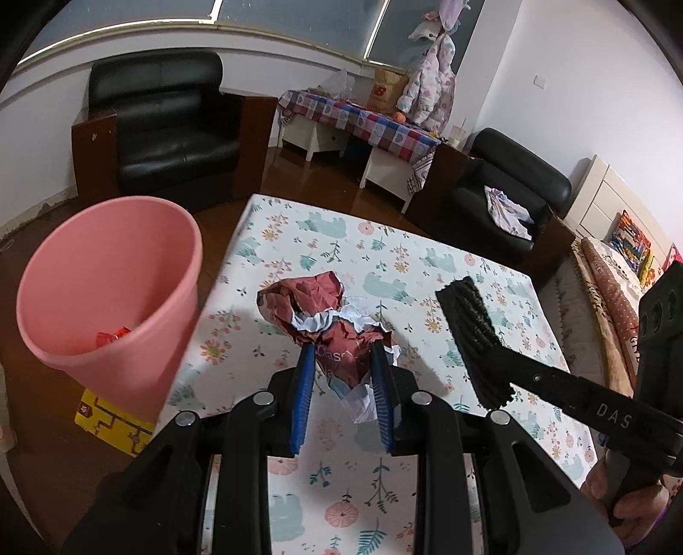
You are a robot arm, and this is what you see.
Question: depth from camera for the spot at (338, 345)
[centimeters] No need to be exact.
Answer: It's 12 centimeters away.

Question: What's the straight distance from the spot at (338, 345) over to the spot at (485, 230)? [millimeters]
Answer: About 1361 millimeters, straight-line.

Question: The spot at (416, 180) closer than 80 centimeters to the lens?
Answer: no

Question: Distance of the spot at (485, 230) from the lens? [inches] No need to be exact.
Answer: Depth: 48 inches.

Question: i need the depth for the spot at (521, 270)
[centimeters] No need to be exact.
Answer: 118 centimeters.

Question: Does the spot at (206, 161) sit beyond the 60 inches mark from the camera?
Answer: no

